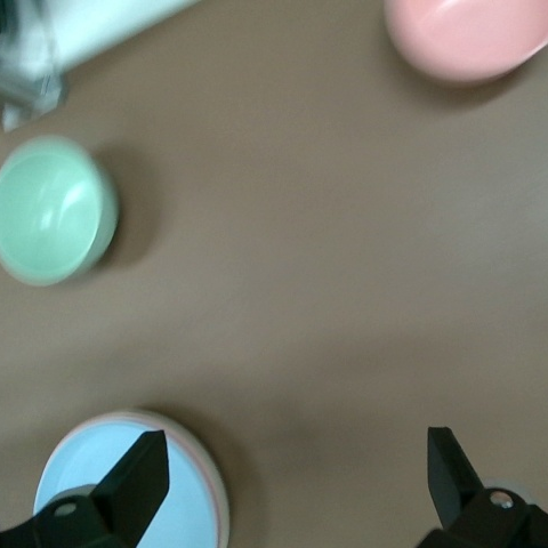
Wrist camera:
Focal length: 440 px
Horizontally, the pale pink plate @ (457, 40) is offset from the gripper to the right.
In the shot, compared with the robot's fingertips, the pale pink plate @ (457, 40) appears higher.
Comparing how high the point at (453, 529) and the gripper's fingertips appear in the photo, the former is lower.
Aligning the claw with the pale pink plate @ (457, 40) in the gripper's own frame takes 125 millimetres right and 235 millimetres up.
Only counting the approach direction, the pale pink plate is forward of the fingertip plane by 240 millimetres.
